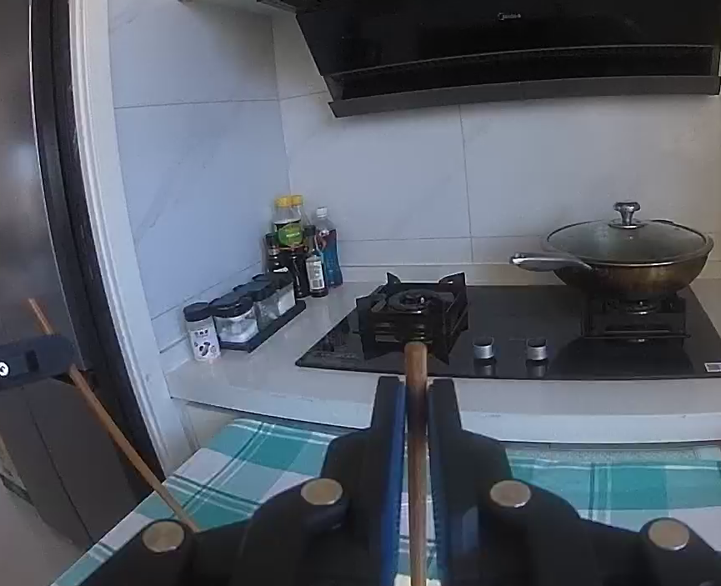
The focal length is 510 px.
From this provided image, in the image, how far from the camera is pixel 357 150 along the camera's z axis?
124.2 centimetres

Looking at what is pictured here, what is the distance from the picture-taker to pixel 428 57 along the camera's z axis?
0.970 meters

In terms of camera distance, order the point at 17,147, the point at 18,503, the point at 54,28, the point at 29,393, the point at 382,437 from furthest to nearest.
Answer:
the point at 18,503 > the point at 29,393 > the point at 17,147 > the point at 54,28 > the point at 382,437

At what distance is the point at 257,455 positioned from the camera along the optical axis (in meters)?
0.753

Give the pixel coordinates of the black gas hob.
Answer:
(522, 338)

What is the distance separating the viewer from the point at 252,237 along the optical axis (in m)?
1.195

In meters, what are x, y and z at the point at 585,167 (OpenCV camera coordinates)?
(0.502, -0.277, 1.045)

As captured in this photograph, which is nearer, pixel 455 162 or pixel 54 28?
pixel 54 28

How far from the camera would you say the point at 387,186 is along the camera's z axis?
124.3 cm

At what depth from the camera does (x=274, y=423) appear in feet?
2.754

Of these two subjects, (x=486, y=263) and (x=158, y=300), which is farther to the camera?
(x=486, y=263)

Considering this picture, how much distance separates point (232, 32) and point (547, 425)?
41.32 inches

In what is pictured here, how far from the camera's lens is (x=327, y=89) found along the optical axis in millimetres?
1219

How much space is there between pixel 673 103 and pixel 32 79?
133.0cm

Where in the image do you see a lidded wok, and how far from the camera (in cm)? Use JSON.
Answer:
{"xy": [630, 254], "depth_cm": 72.8}

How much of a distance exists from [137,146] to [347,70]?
1.572ft

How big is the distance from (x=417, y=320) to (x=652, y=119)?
683mm

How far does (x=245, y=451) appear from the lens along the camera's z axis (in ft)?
2.516

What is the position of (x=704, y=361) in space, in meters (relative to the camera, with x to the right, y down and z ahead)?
(0.536, 0.118, 0.671)
